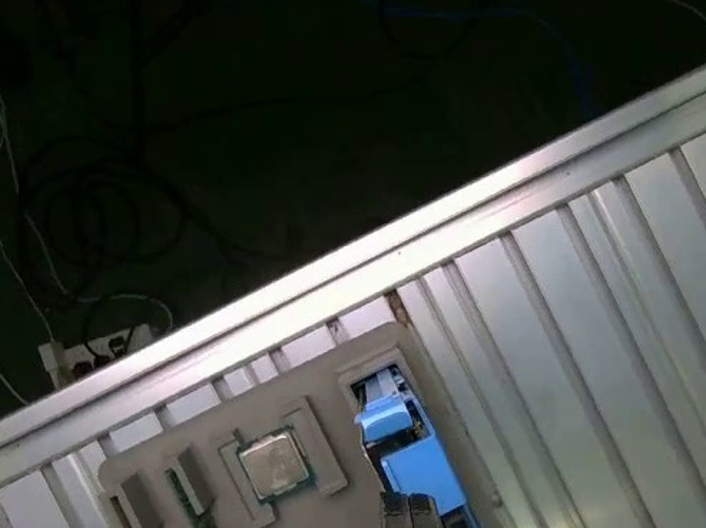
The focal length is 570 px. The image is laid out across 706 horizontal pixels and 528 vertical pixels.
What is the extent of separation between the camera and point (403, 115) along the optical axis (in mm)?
1197

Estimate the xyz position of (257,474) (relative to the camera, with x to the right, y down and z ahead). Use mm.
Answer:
(-56, 123, 327)

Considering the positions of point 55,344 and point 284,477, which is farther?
point 55,344

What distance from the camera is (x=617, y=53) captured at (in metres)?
1.20

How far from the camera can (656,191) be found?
349mm

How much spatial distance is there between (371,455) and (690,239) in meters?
0.27

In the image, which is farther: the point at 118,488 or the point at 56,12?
the point at 56,12

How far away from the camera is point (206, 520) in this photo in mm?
328

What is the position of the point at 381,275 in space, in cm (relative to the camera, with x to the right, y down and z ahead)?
(1.8, 0.7, 35.2)

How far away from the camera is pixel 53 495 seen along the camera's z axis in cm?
34.9

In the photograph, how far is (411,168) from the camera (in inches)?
46.83

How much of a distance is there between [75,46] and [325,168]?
0.58 meters

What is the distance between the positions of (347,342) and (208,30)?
105.6 cm

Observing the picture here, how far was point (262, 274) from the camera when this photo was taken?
1182 mm

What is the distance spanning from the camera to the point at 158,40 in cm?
121.1

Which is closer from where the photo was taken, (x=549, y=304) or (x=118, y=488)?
(x=118, y=488)

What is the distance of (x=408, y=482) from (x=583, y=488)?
208mm
